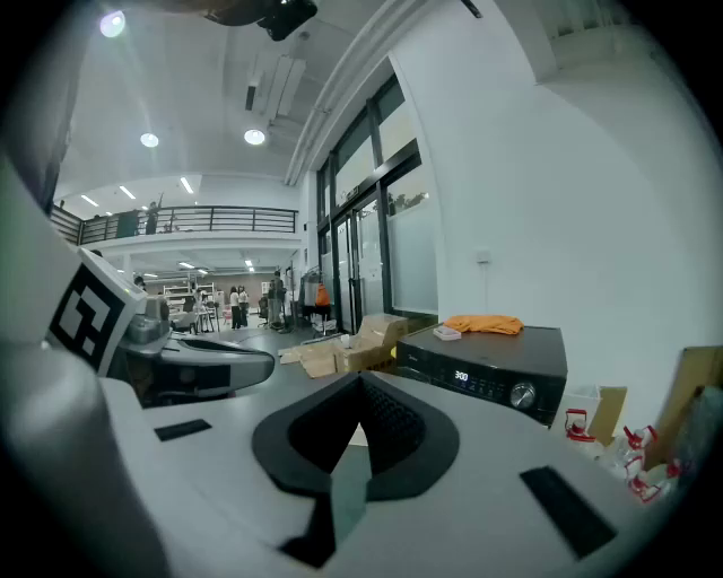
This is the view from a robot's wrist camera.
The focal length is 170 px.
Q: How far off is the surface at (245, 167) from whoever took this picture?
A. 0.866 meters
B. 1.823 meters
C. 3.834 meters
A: C.
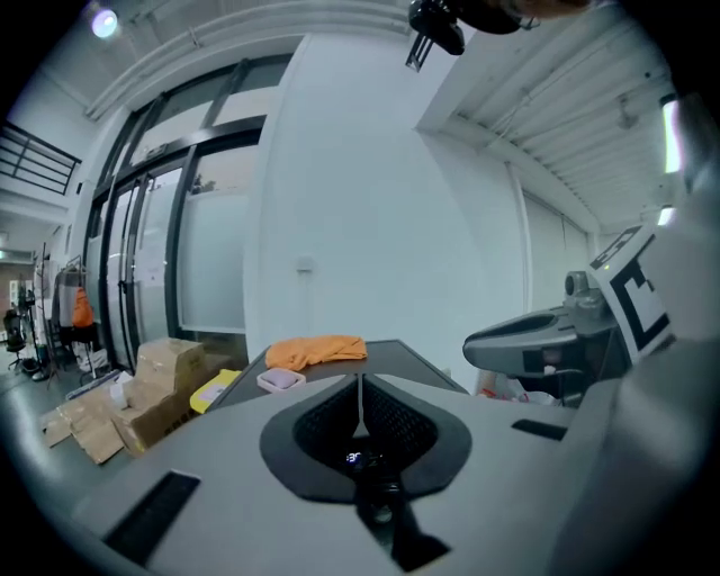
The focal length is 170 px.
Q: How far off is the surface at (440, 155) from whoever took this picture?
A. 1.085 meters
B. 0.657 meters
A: A.
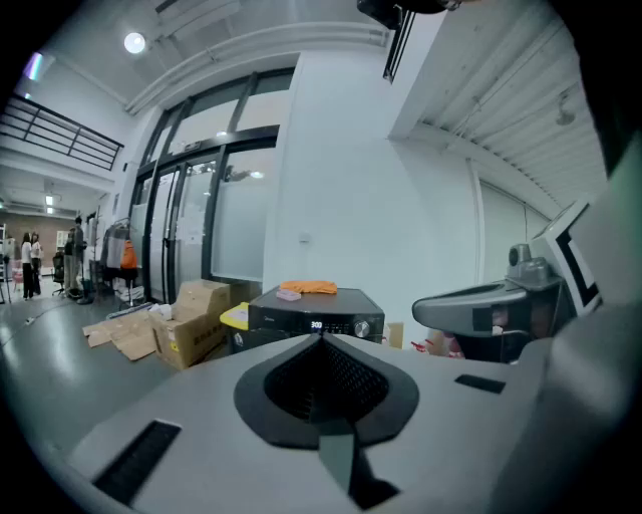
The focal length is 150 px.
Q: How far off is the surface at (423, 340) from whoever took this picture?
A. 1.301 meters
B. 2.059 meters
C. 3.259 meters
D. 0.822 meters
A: A.
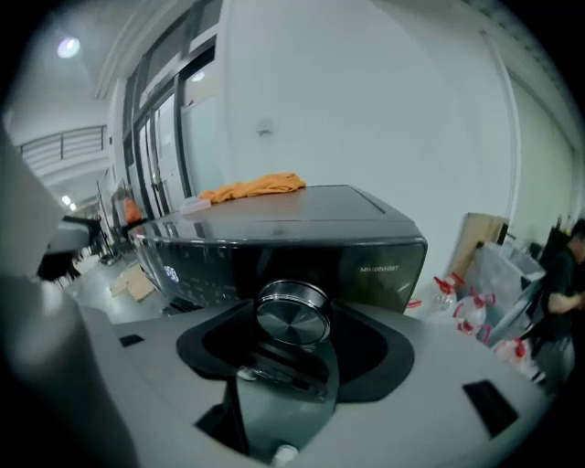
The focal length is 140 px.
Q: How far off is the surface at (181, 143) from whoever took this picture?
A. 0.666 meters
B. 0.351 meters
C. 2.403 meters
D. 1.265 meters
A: D.
